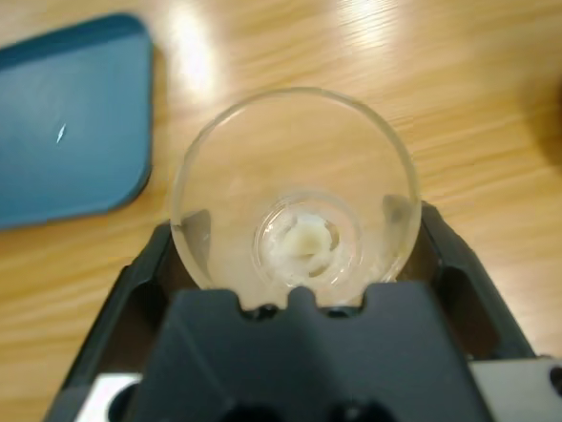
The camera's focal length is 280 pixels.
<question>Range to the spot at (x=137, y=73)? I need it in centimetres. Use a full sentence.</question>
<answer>The spot at (x=137, y=73) lies at roughly 24.2 centimeters from the camera.</answer>
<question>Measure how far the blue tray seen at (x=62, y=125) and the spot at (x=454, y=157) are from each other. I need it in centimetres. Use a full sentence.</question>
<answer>Measured in 3D, the distance from the blue tray seen at (x=62, y=125) to the spot at (x=454, y=157) is 29.7 centimeters.</answer>
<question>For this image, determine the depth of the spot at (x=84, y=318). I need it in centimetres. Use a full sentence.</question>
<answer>The spot at (x=84, y=318) sits 19.6 centimeters from the camera.</answer>
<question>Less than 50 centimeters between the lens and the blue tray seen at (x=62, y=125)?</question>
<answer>yes</answer>
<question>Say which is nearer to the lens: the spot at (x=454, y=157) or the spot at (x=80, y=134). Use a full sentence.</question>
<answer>Looking at the spot at (x=454, y=157) and the spot at (x=80, y=134), the camera sits closer to the spot at (x=454, y=157).</answer>
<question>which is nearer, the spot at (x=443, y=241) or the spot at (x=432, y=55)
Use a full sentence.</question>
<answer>Depth-wise, of the spot at (x=443, y=241) and the spot at (x=432, y=55), the nearer is the spot at (x=443, y=241).</answer>
